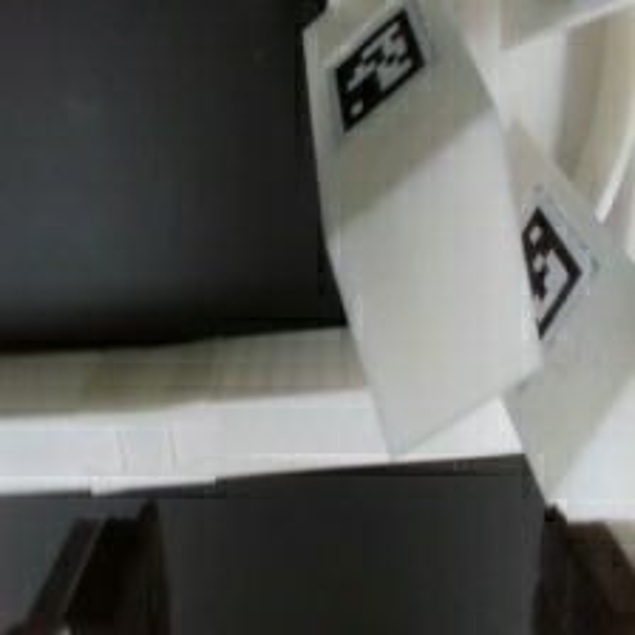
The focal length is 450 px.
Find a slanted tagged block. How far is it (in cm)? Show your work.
Location: (420, 214)
Edges: (326, 236), (512, 198)
Apparent size = √((512 − 326)² + (236 − 198)²) = 190 px
Real size ≈ 3.6 cm
Distance = focal length × real size / apparent size = 450 × 3.6 / 190 = 8.5 cm
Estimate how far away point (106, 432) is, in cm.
17.4
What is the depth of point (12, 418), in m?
0.176
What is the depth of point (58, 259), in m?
0.191
